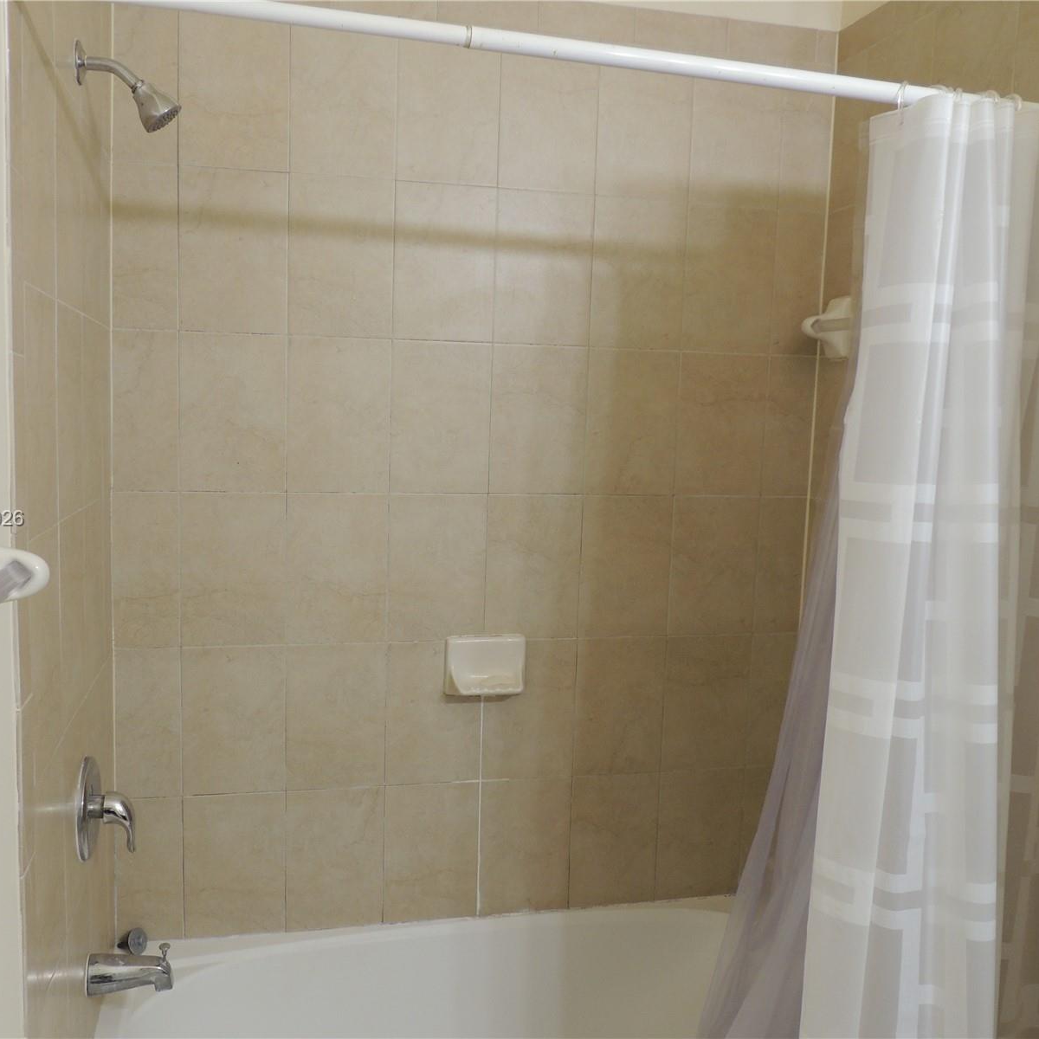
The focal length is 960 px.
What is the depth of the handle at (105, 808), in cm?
156.2
